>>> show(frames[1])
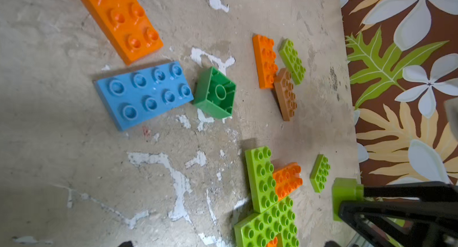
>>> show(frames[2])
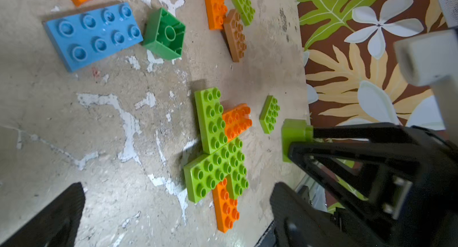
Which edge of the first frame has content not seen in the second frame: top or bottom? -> top
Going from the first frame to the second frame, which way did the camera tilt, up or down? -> down
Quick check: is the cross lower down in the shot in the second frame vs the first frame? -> no
